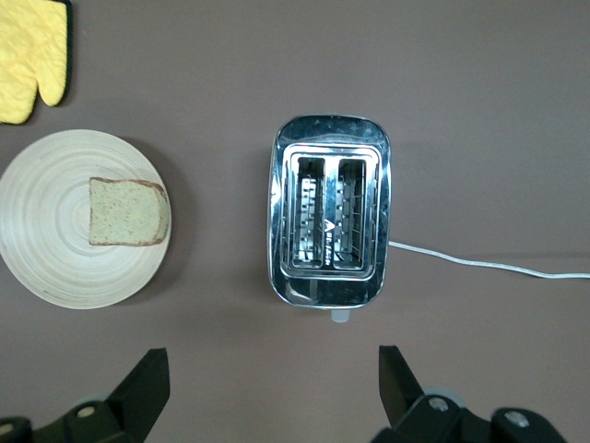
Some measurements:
Find the distance between the spot at pixel [486, 409] and the camera.
=> I'd estimate 25.5 in.
Of the toast located at [129, 212] and the spot at pixel [395, 384], which is a longer way from the camera?
=> The toast located at [129, 212], by depth.
How far away from the viewer does the plate located at [51, 268] sit?
=> Depth: 24.2 in.
What depth does the camera see the spot at pixel [530, 305] at?
=> Roughly 25.1 in.
What's the z-distance of the spot at pixel [201, 390] from the camera?
=> 25.6 in or so.
Next, the distance between the plate located at [51, 268] and the spot at pixel [47, 250].
=> Looks like 1.2 in.
Need depth of the spot at pixel [372, 110] from the camera.
=> That's 24.5 in.
how far away is the spot at pixel [47, 250] from the camera in this shot
=> It's roughly 24.3 in from the lens.
